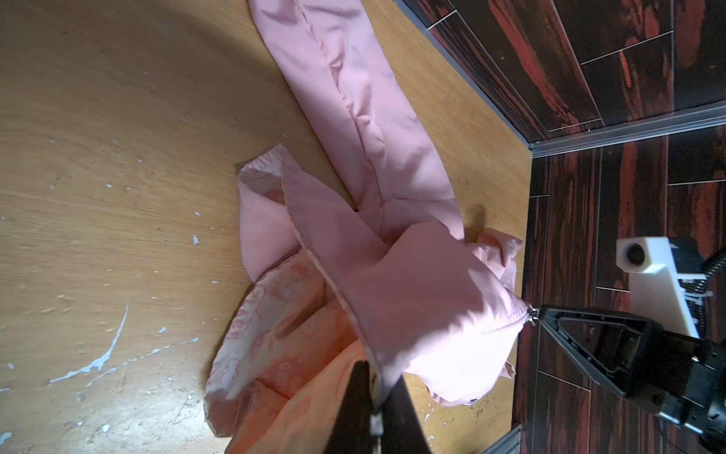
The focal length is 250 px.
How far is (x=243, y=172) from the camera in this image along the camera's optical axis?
9.42 inches

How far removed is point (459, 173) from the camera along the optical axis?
484 millimetres

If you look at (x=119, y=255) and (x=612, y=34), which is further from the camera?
(x=612, y=34)

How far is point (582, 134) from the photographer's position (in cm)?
66.8

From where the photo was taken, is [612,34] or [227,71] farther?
[612,34]

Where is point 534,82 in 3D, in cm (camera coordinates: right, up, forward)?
(32.8, 28.8, 52.5)

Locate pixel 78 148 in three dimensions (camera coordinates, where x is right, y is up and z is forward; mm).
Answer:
(-204, 53, 176)

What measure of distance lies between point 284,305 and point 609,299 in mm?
730

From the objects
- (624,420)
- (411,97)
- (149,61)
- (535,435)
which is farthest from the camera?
(535,435)

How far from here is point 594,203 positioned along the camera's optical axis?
0.65 metres

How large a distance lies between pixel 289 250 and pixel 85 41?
0.20m

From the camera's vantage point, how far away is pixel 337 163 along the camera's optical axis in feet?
0.98

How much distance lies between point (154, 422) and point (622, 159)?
36.99 inches

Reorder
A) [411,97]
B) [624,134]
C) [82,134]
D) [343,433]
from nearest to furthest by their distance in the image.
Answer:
[343,433]
[82,134]
[411,97]
[624,134]

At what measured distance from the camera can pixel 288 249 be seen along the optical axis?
0.25 metres

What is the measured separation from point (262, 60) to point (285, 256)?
18.4 centimetres

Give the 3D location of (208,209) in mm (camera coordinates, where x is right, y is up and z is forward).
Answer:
(-147, 18, 225)

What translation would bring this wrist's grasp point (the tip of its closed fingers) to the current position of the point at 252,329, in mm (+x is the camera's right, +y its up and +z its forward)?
(-111, -32, 138)

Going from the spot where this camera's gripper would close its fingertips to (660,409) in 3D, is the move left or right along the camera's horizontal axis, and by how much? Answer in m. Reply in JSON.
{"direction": "right", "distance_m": 0.213}

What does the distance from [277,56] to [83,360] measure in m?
0.28

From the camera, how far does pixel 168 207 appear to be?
0.21m

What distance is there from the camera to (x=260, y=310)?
9.25 inches

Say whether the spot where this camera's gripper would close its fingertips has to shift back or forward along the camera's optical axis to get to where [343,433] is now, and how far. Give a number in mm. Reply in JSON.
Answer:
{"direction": "back", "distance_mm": 34}

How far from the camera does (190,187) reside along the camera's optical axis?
0.22m

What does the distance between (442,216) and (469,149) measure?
209mm

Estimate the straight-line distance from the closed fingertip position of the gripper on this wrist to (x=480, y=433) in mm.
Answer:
626

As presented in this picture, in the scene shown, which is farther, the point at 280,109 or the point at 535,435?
the point at 535,435
